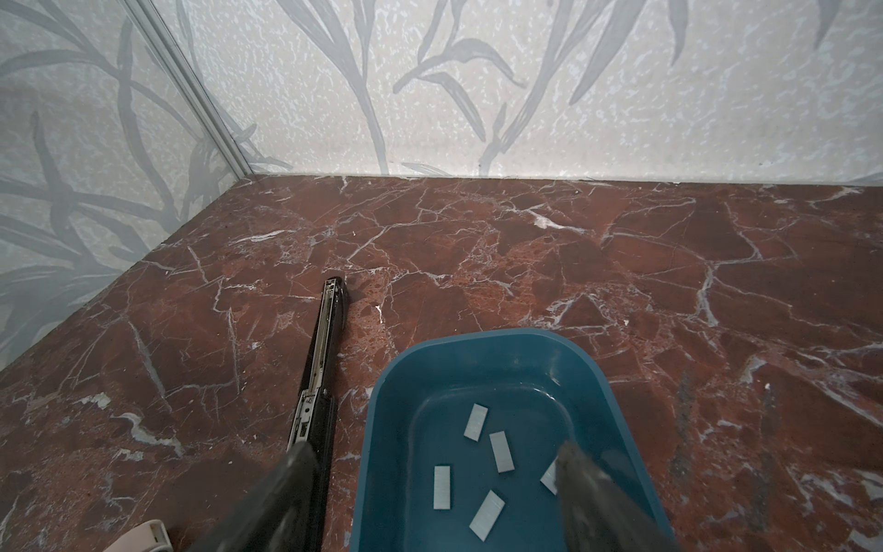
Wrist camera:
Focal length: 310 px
<question>What's the forward offset of the blue tray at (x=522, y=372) from the fingertips along the tool axis, in cm? Just the number.</question>
<answer>14.2</answer>
<question>Is the blue tray further left than the gripper is? Answer yes or no.</question>
<answer>no</answer>
